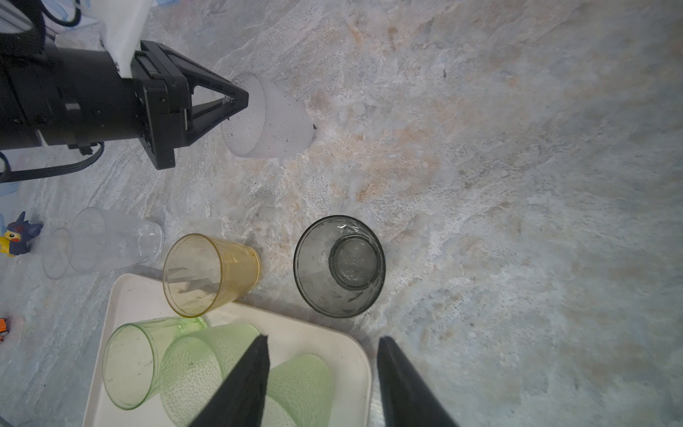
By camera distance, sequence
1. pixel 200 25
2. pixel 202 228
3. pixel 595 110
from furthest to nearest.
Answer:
pixel 200 25 > pixel 202 228 > pixel 595 110

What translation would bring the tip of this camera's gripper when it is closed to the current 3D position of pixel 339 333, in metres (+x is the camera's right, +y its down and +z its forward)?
(0.017, 0.063, 0.145)

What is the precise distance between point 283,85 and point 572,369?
0.397 metres

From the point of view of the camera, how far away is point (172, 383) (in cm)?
21.4

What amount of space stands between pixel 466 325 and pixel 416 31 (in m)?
0.295

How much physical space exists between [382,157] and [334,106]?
8.6 cm

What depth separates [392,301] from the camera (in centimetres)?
24.3

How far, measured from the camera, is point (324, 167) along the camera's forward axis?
0.286 meters

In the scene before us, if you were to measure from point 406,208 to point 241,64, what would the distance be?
0.987 feet

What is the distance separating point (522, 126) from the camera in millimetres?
226

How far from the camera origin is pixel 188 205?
34.7cm

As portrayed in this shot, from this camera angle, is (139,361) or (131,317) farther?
(131,317)

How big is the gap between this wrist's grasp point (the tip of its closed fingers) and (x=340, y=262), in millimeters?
166

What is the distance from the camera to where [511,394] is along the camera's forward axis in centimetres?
20.3

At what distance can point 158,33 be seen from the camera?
0.421m

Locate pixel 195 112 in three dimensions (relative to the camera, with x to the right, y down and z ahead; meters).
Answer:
(-0.122, -0.089, 0.229)

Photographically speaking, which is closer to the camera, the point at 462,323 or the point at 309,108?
the point at 462,323

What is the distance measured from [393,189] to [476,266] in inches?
4.07

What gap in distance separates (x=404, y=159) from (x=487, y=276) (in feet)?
0.430

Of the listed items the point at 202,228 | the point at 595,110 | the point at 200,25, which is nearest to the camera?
the point at 595,110

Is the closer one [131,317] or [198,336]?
[198,336]

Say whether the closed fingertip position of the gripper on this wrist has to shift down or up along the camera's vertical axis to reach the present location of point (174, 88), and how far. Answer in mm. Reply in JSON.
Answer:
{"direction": "up", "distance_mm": 132}

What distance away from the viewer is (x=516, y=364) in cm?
20.5

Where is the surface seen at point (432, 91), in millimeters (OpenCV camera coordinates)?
(117, -121, 257)

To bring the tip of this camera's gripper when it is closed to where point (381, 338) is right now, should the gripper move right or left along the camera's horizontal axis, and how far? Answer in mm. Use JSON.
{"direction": "right", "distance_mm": 25}

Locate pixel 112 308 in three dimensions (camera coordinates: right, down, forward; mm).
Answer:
(-312, 134, 355)

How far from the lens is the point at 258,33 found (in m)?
0.347
